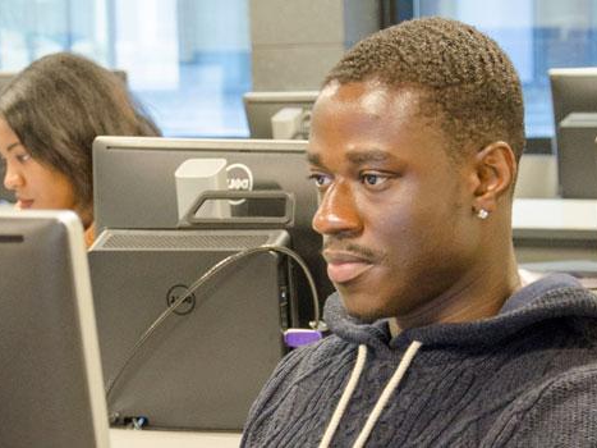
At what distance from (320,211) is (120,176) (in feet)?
4.86

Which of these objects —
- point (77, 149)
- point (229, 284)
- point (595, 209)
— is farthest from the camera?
point (595, 209)

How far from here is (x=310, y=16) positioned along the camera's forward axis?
7.76m

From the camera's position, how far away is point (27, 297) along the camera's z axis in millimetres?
1742

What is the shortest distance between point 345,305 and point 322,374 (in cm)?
14

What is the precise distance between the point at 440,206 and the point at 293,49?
6310 millimetres

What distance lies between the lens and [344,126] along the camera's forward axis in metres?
1.58

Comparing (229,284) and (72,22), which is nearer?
(229,284)

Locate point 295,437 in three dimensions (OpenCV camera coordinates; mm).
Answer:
(-2, 182, 1682)

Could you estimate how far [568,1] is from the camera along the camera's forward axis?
314 inches

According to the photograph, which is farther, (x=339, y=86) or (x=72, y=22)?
(x=72, y=22)

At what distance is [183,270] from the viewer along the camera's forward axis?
282 centimetres

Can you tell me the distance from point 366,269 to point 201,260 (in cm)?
125

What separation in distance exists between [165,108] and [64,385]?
7187mm

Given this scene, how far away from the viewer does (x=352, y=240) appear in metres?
1.57

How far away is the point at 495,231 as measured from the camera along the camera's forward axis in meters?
1.59

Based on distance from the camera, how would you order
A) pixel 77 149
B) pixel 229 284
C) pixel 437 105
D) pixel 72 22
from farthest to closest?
pixel 72 22
pixel 77 149
pixel 229 284
pixel 437 105

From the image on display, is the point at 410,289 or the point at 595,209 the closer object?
the point at 410,289

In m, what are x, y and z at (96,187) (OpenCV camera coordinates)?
(-0.32, -0.06, 3.09)

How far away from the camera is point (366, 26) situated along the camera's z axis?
8244mm

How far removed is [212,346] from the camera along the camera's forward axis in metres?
2.84

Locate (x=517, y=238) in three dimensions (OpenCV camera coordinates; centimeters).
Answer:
(59, 4, 528)

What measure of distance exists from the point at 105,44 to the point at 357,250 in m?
7.48
